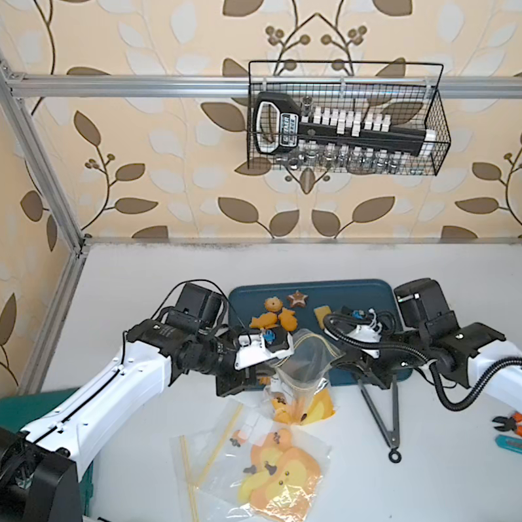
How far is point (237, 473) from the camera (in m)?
0.861
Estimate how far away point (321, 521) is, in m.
0.817
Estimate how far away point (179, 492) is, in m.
0.844
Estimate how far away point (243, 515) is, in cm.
81.7
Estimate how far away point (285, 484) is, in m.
0.833
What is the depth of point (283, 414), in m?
0.885
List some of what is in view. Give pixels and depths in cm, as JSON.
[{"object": "clear zip bag yellow strip", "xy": [213, 459], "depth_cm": 88.3}]
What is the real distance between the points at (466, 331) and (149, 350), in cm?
41.2
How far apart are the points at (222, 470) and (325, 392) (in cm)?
23.2
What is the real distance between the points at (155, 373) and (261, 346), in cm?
18.2
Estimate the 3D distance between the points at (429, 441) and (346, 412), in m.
0.161
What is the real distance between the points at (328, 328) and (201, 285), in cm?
20.3
